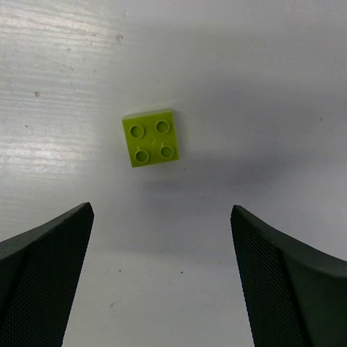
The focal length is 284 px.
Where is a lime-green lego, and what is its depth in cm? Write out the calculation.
Location: (152, 137)
Edges: (147, 113), (155, 163)
Span in pixels = √((155 - 147)² + (163 - 113)²) = 51 px
True span ≈ 3.2 cm
Distance from the camera = focal length · true span / span in pixels = 284 · 3.2 / 51 = 17.8 cm
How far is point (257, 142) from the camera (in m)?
0.20
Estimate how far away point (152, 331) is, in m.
0.25
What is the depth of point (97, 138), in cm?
19.2
